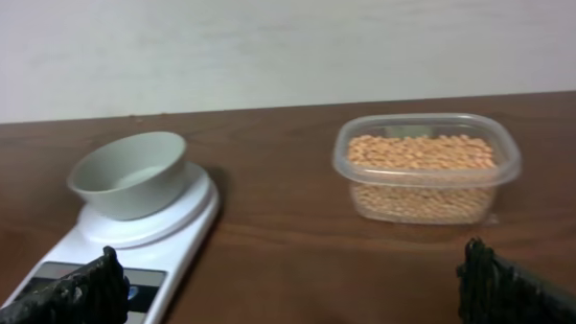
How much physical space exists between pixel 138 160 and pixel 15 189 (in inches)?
11.74

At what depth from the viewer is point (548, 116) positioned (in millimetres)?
460

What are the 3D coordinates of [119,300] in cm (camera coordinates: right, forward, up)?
(-4.7, 9.3, -3.8)

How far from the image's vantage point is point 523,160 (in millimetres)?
388

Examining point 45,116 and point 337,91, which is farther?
point 45,116

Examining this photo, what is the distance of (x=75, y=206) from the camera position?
46.6 cm

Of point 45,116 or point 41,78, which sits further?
point 45,116

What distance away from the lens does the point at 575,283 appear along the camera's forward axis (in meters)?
0.25

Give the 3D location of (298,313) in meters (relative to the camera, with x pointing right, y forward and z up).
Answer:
(0.008, 0.273, -0.122)

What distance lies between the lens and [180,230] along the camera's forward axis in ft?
1.12

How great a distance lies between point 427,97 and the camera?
0.57m

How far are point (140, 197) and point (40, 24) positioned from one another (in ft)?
1.77

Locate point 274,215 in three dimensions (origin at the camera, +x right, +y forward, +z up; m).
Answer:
(-0.015, 0.377, -0.060)

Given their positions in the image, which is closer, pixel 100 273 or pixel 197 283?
pixel 100 273

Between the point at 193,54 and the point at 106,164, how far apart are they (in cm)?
30.0

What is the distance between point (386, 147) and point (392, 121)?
35 millimetres

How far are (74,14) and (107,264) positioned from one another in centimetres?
68.6

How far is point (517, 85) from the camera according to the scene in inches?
21.33

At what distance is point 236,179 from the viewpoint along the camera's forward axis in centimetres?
45.2

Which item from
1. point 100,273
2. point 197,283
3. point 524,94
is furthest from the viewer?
point 524,94

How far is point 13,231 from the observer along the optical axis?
1.442 feet

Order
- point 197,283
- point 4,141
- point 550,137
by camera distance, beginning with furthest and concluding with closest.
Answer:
1. point 4,141
2. point 550,137
3. point 197,283

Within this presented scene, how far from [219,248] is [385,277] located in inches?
6.56
